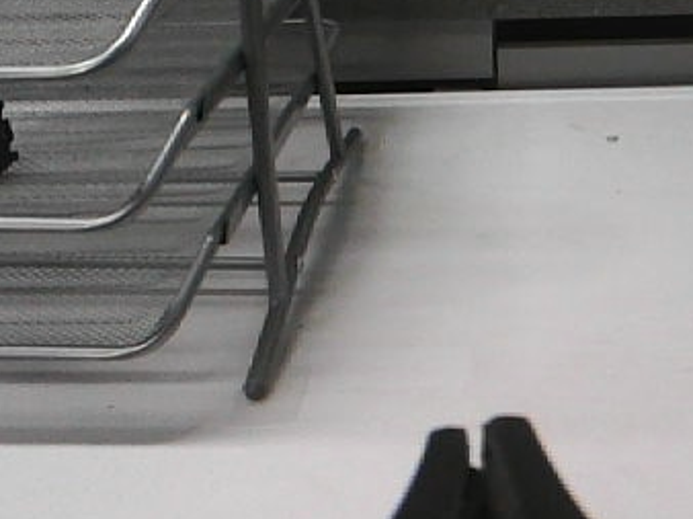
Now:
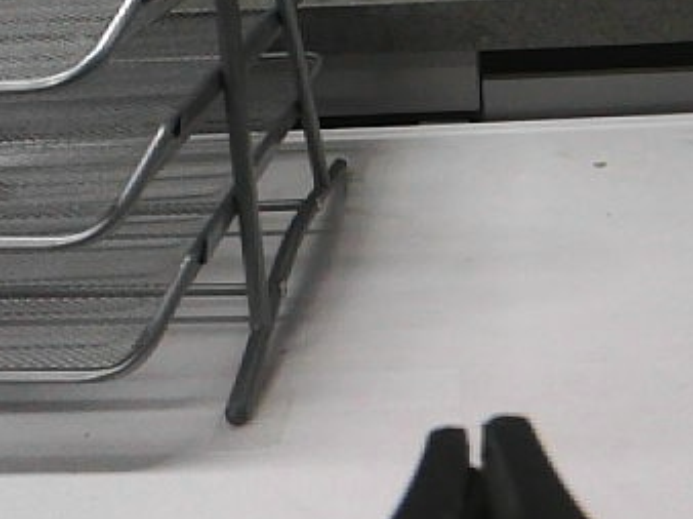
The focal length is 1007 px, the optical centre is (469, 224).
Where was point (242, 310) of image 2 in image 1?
[261, 283]
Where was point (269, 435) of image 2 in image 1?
[287, 411]
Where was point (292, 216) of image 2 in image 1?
[309, 188]
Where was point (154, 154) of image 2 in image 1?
[177, 140]
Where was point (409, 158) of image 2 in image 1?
[423, 128]
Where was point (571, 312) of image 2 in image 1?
[581, 292]
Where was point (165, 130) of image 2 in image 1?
[188, 114]
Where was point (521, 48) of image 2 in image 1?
[537, 17]
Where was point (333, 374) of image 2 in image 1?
[348, 350]
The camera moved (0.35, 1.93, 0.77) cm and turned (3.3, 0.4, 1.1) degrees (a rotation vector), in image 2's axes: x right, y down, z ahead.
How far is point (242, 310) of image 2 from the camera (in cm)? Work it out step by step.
In image 1: (261, 283)
Lens distortion: small
Corrected for the turn = (261, 283) rotated by (-3.3, -0.4, -1.1) degrees = (254, 346)
Shift in y = 346 - 310 = 36 px
Pixels from centre = 346 - 224 = 122 px
Depth = (focal length · move down - pixels from centre · move ahead) / shift = (1007 · 1.93 - 122 · 0.77) / 36 = (1943.51 - 93.94) / 36 = 1849.57 / 36 = 51.4 cm
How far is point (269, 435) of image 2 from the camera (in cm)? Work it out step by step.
In image 1: (287, 411)
Lens distortion: small
Corrected for the turn = (287, 411) rotated by (-3.3, -0.4, -1.1) degrees = (282, 476)
Shift in y = 476 - 435 = 41 px
Pixels from centre = 476 - 224 = 252 px
Depth = (focal length · move down - pixels from centre · move ahead) / shift = (1007 · 1.93 - 252 · 0.77) / 41 = (1943.51 - 194.04) / 41 = 1749.47 / 41 = 42.7 cm
